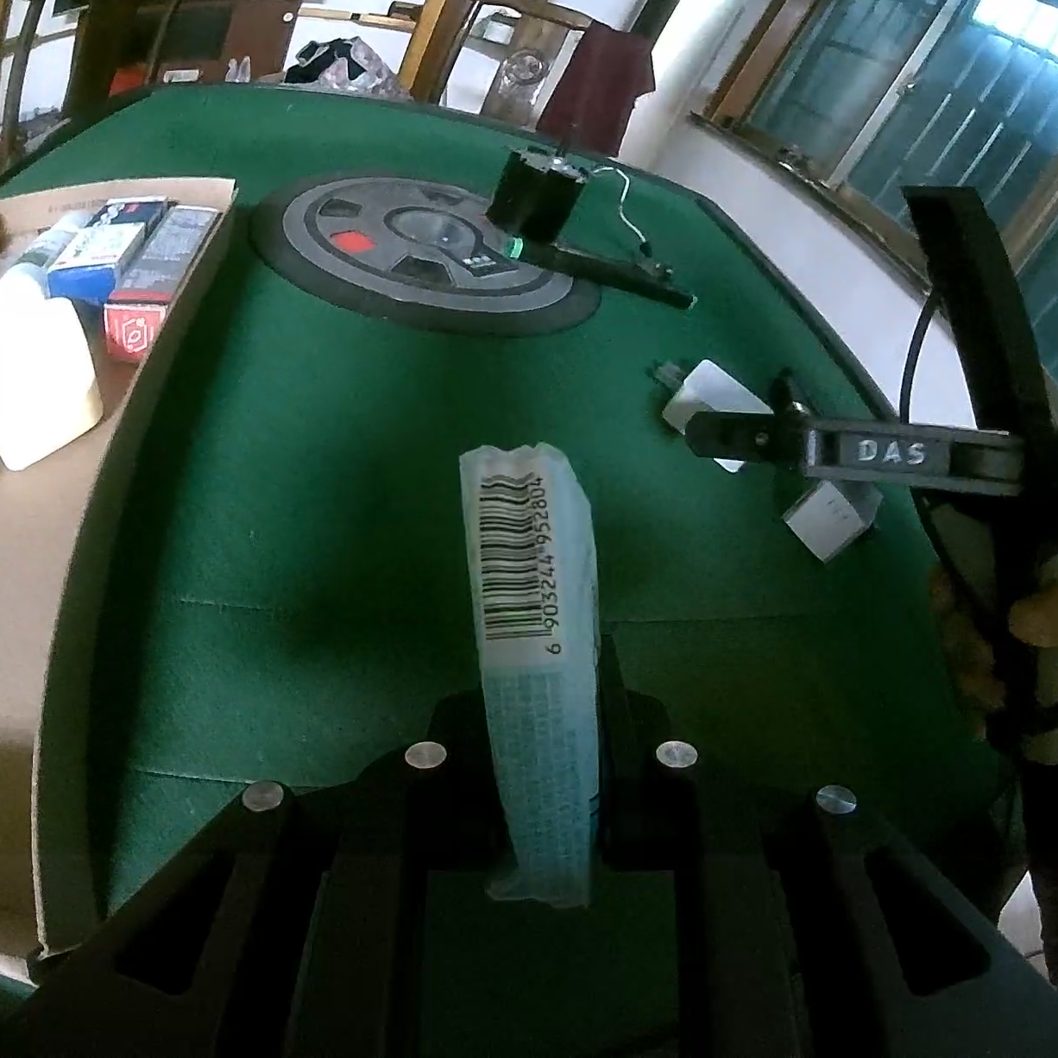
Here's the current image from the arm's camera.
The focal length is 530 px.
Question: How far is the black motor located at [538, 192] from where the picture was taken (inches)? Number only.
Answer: 11.9

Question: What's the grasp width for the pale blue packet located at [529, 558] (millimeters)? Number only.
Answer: 18

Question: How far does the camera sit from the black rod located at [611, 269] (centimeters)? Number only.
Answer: 32.4

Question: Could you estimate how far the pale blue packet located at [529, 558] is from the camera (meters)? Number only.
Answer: 0.079

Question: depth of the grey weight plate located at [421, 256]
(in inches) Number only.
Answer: 10.5

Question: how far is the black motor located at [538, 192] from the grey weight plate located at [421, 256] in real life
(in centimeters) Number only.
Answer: 10.1

